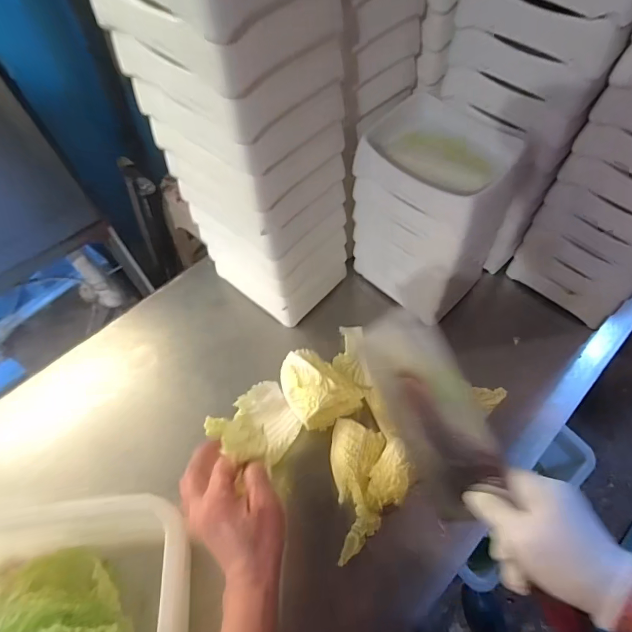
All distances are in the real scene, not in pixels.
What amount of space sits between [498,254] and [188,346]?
0.470 meters

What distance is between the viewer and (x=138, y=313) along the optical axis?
0.609 m

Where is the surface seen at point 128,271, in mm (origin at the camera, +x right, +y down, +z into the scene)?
(-489, -107, 1158)

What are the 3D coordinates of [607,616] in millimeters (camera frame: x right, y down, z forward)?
(196, 203, 233)

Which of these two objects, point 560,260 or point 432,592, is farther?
point 560,260

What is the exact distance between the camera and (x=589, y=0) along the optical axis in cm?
33.9

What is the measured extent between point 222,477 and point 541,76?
48.0 cm

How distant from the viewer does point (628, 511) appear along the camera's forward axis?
1.015 meters

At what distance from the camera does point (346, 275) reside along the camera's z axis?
2.051ft

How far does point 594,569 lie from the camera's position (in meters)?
0.245

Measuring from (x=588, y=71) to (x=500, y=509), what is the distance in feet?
1.311

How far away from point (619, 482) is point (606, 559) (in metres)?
1.116

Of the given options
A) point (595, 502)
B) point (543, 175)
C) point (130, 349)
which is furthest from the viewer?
point (595, 502)

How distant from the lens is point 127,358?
59.1 centimetres

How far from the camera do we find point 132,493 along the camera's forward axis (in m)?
0.528

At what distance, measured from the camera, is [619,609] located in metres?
0.229

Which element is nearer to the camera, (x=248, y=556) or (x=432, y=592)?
(x=248, y=556)

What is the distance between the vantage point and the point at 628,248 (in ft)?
1.419

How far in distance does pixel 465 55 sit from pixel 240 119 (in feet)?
0.882

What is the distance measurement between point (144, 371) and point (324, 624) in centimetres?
39.5

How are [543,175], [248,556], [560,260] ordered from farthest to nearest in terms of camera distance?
1. [560,260]
2. [543,175]
3. [248,556]

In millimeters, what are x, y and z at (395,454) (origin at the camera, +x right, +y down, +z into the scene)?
(90, 156, 428)

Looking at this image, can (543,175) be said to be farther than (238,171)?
Yes
